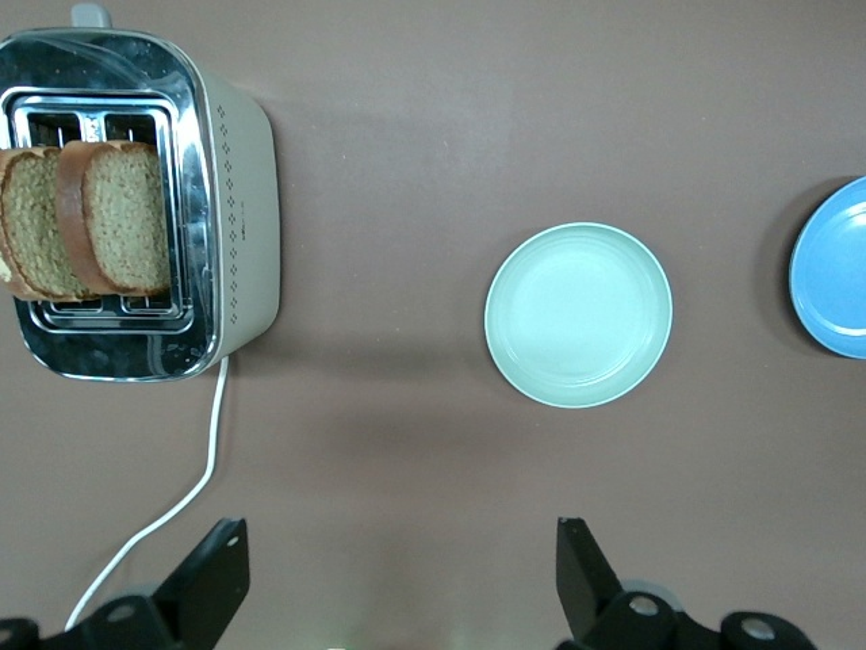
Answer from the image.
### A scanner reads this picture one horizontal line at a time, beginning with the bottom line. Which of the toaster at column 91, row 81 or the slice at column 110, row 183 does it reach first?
the slice

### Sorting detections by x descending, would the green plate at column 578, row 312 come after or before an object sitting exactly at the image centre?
before

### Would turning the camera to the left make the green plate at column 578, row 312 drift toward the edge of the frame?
yes

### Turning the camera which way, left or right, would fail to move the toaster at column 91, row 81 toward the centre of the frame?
right

